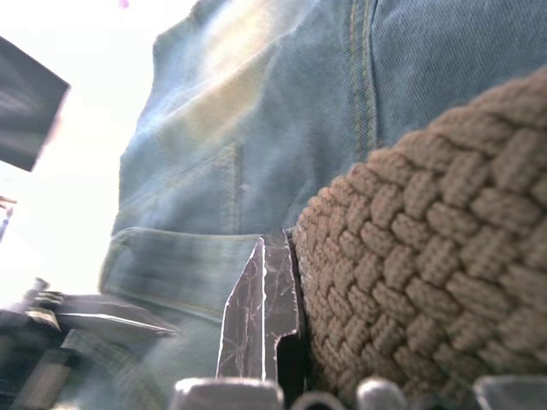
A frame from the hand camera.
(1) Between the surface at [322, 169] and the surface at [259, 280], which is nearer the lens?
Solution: the surface at [259, 280]
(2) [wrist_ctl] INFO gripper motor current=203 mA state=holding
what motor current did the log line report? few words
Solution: 203 mA
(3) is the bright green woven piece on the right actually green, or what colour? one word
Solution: Brown
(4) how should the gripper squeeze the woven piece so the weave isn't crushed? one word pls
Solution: Gently
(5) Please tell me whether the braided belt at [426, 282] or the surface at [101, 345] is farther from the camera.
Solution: the surface at [101, 345]
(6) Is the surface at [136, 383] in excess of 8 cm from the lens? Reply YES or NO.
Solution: YES
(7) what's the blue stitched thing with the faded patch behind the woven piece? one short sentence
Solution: It's a denim garment.
